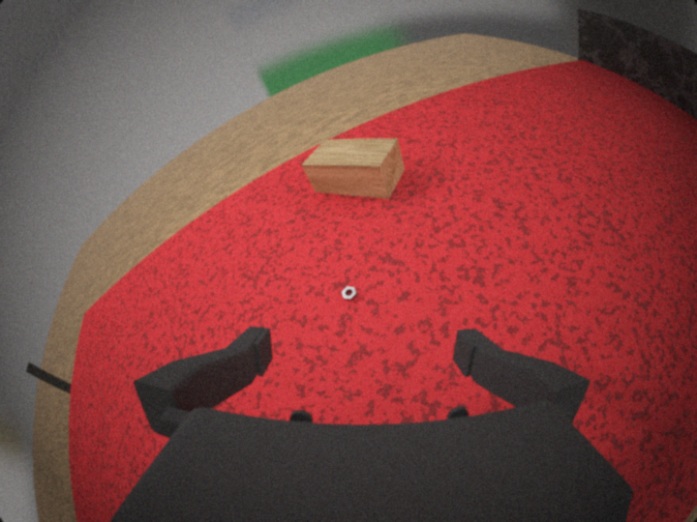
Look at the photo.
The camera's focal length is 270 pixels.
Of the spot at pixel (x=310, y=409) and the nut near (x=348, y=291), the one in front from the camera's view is the spot at pixel (x=310, y=409).
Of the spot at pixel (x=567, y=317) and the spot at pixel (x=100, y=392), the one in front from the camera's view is the spot at pixel (x=567, y=317).
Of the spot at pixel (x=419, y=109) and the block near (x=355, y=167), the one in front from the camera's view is the block near (x=355, y=167).
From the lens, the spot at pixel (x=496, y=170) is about 235 millimeters away.
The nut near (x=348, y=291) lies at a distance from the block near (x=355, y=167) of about 115 millimeters.
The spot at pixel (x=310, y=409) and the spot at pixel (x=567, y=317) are 185 millimeters apart.
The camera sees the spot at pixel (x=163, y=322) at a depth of 255 millimeters.
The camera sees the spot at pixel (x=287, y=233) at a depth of 270 millimeters.
